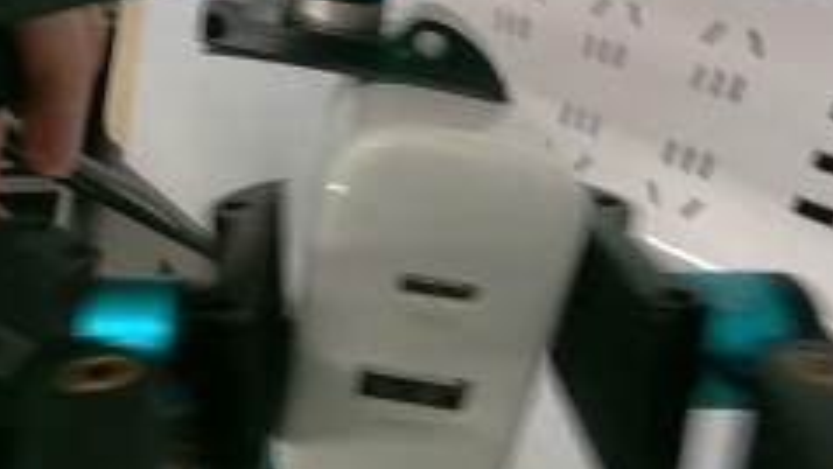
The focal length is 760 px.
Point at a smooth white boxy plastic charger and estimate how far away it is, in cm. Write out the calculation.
Position in the image: (442, 236)
Opposite edges: (306, 271), (547, 345)
Size in the image = sqrt((547 - 306)**2 + (345 - 271)**2) = 252 px
True size ~ 3.0 cm
Distance = focal length * true size / size in the image = 760 * 3.0 / 252 = 9.0 cm
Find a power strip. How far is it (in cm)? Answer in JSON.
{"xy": [792, 117], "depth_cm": 22.1}
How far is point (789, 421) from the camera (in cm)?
6.4
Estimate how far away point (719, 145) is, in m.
0.236
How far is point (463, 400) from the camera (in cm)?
9.3
